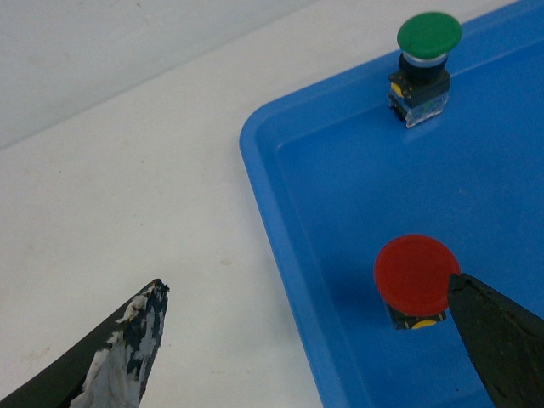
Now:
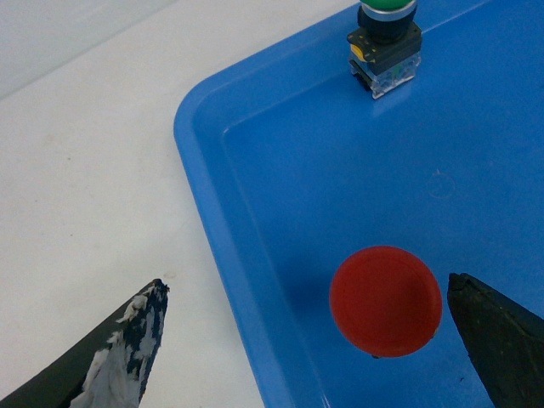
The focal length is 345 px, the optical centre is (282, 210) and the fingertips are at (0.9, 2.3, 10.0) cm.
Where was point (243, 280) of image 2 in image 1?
[296, 267]
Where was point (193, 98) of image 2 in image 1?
[256, 117]
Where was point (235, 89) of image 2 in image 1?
[290, 113]
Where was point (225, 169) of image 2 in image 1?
[279, 177]
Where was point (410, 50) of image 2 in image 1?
[440, 90]
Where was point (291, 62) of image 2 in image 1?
[338, 94]
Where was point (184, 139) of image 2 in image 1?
[247, 150]
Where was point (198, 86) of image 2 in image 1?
[261, 108]
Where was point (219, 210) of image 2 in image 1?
[277, 208]
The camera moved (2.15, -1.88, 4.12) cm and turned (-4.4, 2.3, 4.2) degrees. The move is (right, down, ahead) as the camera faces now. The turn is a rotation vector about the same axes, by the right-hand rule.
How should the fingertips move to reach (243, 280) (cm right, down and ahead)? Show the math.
Match in image 1: (296, 267)
Lens distortion: small
Corrected for the turn = (296, 267) rotated by (4.4, -2.3, -4.2) degrees = (285, 239)
Disparity in x = 285 − 243 = 42 px
Pixels from centre = 285 − 282 = 3 px
Depth = (focal length × move right − pixels from centre × move ahead) / disparity = (345 × 2.15 − 3 × 4.12) / 42 = (741.75 − 12.36) / 42 = 729.39 / 42 = 17.4 cm
Right of the camera = (x − centre x) × depth / focal length = (243 − 282) × 17.4 / 345 = -2.0 cm
Down from the camera = (y − centre y) × depth / focal length = (280 − 210) × 17.4 / 345 = 3.5 cm
From the fingertips = (right, down, depth) − fingertips = (-2.0, 3.5, 17.4) − (0.9, 2.3, 10.0) = (-2.9, 1.2, 7.4) cm
Between the fingers? no
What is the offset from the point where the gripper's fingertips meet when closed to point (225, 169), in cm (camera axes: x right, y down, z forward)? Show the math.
Match in image 1: (279, 177)
Lens distortion: small
Corrected for the turn = (279, 177) rotated by (4.4, -2.3, -4.2) degrees = (262, 151)
Disparity in x = 262 − 225 = 37 px
Pixels from centre = 262 − 282 = -20 px
Depth = (focal length × move right − pixels from centre × move ahead) / disparity = (345 × 2.15 − (-20) × 4.12) / 37 = (741.75 − (-82.4)) / 37 = 824.15 / 37 = 22.3 cm
Right of the camera = (x − centre x) × depth / focal length = (225 − 282) × 22.3 / 345 = -3.7 cm
Down from the camera = (y − centre y) × depth / focal length = (169 − 210) × 22.3 / 345 = -2.7 cm
From the fingertips = (right, down, depth) − fingertips = (-3.7, -2.7, 22.3) − (0.9, 2.3, 10.0) = (-4.6, -5.0, 12.3) cm
Between the fingers? no
